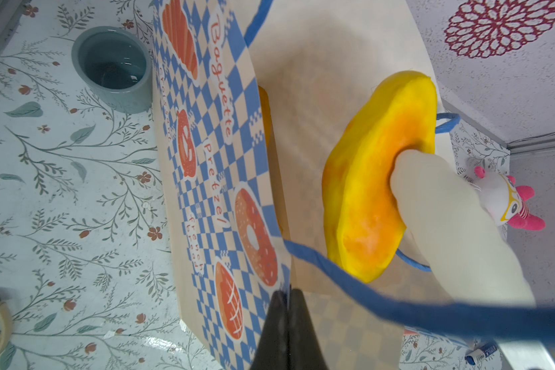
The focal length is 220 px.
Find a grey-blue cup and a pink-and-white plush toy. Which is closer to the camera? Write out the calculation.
Grey-blue cup: at (111, 57), depth ≈ 29.8 cm
Pink-and-white plush toy: at (503, 198), depth ≈ 52.6 cm
Depths: 29.8 < 52.6
Answer: grey-blue cup
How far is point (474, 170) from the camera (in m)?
0.623
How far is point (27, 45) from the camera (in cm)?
29.2
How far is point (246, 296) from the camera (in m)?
0.123
